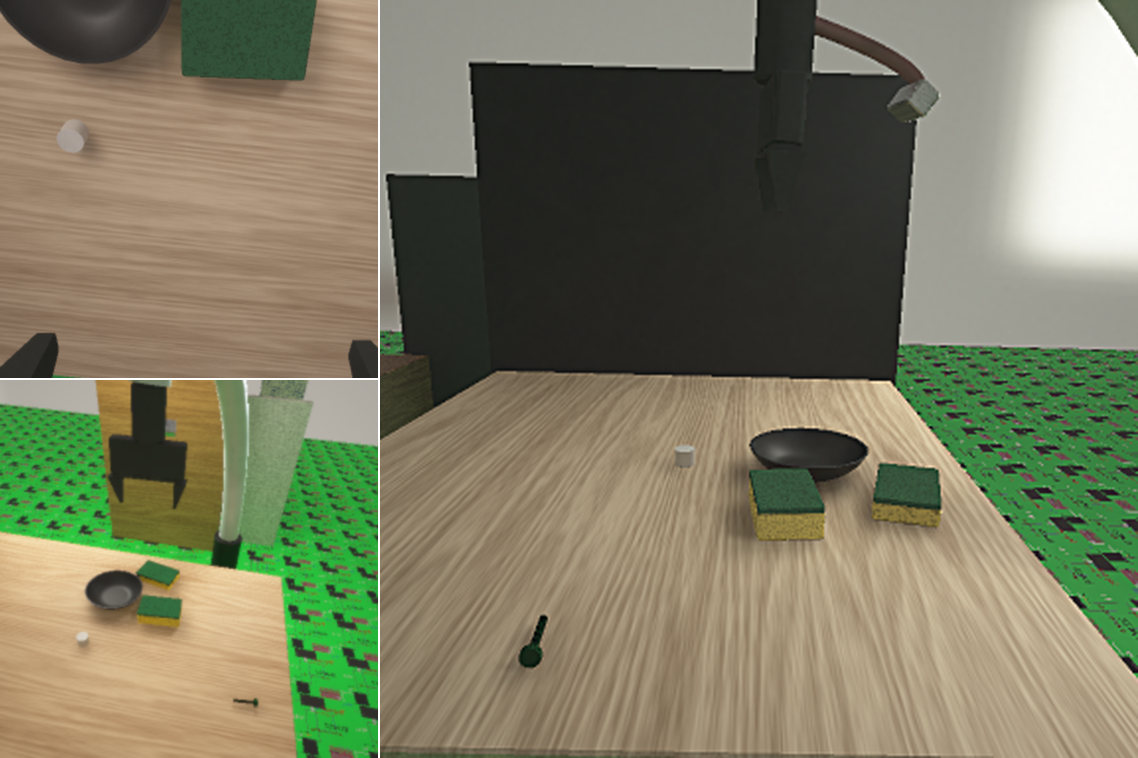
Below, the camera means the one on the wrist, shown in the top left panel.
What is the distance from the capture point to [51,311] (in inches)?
22.53

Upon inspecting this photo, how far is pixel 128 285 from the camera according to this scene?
538 mm

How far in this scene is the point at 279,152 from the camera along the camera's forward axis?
426mm

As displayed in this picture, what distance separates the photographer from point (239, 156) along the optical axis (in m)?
0.432

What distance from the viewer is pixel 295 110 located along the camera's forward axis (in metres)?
0.402

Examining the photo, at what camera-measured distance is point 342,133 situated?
41.1 centimetres

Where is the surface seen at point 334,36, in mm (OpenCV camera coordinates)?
(117, -122, 365)

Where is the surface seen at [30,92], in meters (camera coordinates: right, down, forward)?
(-0.139, -0.085, 0.411)

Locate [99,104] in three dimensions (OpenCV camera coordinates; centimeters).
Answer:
(-7.9, -7.5, 41.3)

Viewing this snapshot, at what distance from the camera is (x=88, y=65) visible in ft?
1.290

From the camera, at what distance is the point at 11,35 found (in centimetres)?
38.4

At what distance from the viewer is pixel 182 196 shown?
1.515ft
